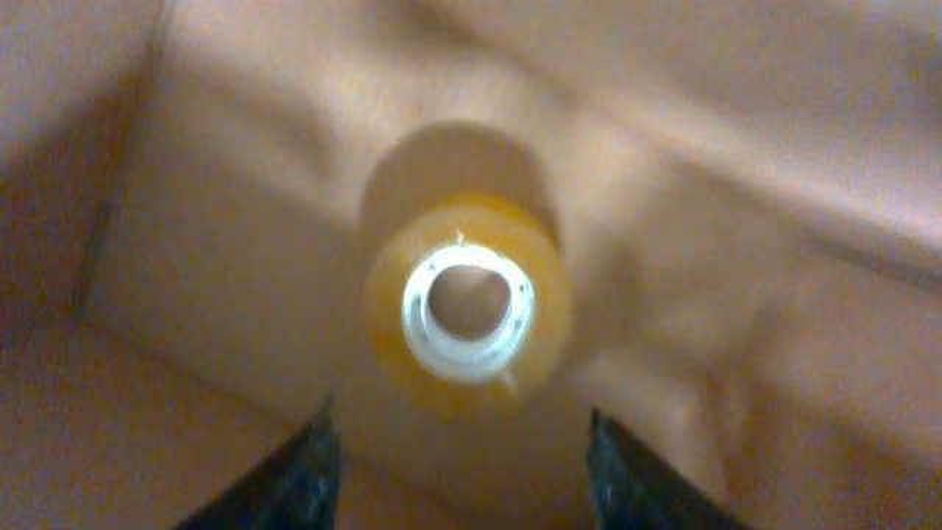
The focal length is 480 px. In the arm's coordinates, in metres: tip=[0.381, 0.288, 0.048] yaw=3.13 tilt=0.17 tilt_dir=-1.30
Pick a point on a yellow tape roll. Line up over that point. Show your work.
Yellow tape roll: at (465, 374)
Going straight down, the gripper lands at: (475, 335)
Offset right in the picture ≈ -0.002 m
Offset up in the picture ≈ -0.011 m
Picture right, in the arm's axes = (cos(yaw), sin(yaw)) = (cos(3.13), sin(3.13)) = (-1.000, 0.012)
Picture up, in the arm's axes = (-sin(yaw), cos(yaw)) = (-0.012, -1.000)
Move = offset right × picture right + offset up × picture up = -0.002 × (-1.000, 0.012) + (-0.011) × (-0.012, -1.000) = (0.002, 0.011) m
Goal = tip + move = (0.381, 0.288) + (0.002, 0.011) = (0.383, 0.299) m
Distance to move = √(0.002² + 0.011²) = 0.011 m
Lined up to begin with (within 0.02 m)? 0.011 < 0.02, so yes
